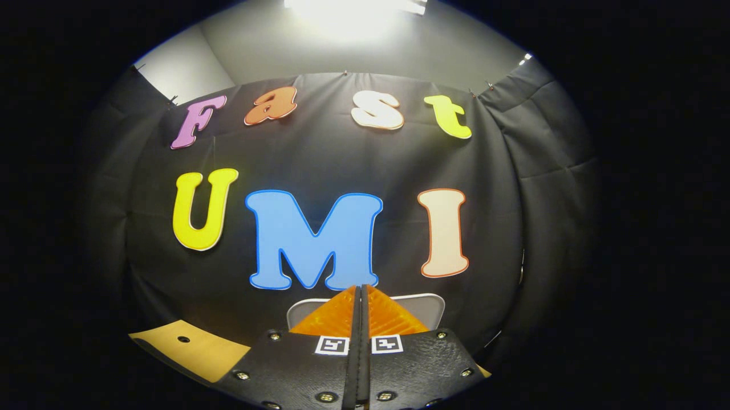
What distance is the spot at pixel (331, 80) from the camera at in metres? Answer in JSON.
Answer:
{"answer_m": 0.555}
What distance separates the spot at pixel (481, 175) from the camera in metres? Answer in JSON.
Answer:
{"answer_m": 0.528}
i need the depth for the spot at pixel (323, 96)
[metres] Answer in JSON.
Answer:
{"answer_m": 0.531}
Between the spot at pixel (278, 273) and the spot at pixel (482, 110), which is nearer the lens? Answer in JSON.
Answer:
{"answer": "spot at pixel (278, 273)"}
